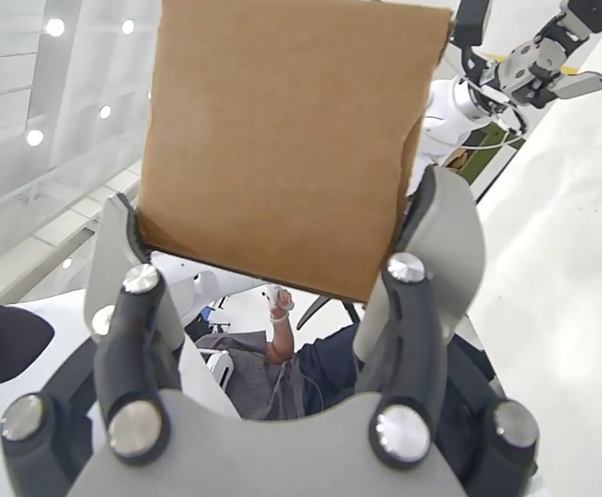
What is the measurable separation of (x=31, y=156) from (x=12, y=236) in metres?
1.265

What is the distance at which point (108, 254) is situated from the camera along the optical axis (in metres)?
0.101

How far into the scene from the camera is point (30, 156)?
459.0 centimetres

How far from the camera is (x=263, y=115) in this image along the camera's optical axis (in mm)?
103

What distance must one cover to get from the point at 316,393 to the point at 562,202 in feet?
2.519

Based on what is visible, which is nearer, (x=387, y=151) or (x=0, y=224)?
(x=387, y=151)

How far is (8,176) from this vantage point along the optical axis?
441.4cm

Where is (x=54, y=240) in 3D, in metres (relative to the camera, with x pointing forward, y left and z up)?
(5.329, 3.893, 0.098)

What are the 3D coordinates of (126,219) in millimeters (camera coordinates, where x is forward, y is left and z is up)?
(106, 55, 9)

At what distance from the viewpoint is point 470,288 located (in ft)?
0.301

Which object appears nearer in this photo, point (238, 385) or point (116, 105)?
point (238, 385)

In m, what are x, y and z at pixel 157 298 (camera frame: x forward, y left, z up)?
(0.088, 0.036, -0.012)

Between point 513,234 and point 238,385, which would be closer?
point 513,234

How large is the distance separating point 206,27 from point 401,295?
94 millimetres

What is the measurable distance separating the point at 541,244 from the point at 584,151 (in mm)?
150

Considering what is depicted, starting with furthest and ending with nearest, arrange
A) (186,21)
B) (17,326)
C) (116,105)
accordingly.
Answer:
(116,105), (17,326), (186,21)

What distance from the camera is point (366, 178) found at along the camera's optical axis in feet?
0.334

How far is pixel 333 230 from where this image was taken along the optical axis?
0.107m

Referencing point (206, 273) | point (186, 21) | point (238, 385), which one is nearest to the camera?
point (186, 21)

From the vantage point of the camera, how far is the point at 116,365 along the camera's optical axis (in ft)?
0.236

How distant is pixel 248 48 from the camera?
9.8 cm

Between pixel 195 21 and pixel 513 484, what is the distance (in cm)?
13.8

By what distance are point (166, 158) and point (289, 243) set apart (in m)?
0.048
